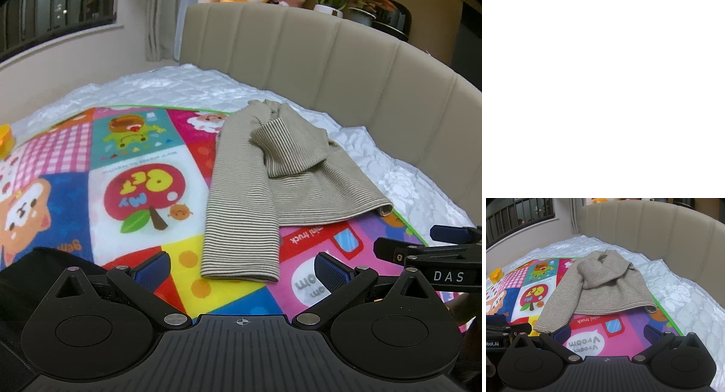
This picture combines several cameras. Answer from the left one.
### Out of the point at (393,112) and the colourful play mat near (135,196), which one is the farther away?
the point at (393,112)

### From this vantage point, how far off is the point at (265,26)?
617 mm

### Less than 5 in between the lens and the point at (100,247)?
no

